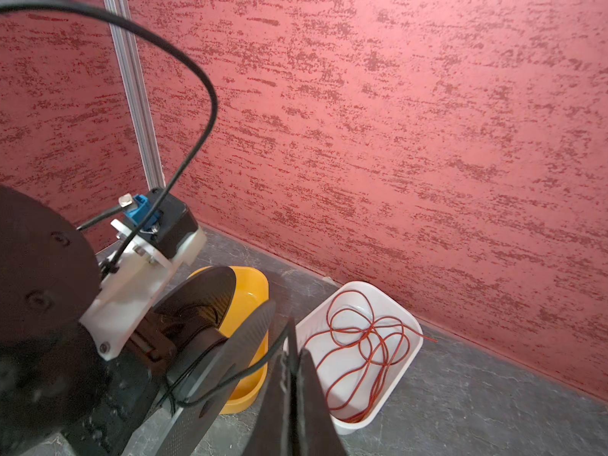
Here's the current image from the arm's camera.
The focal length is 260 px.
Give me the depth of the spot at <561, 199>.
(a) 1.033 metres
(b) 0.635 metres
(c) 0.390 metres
(c) 0.390 metres
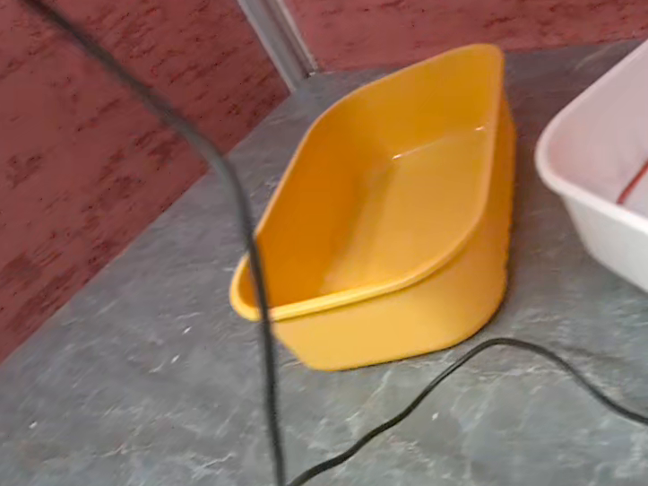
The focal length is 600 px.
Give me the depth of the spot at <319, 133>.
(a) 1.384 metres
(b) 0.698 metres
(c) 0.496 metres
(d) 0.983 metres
(c) 0.496 metres
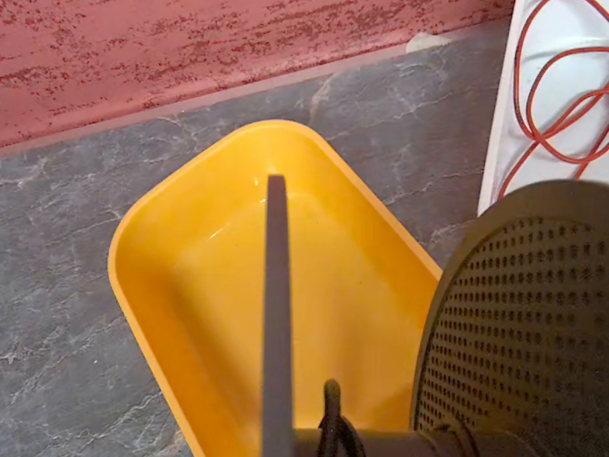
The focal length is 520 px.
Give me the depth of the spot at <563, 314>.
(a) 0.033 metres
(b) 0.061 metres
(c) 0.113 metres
(c) 0.113 metres
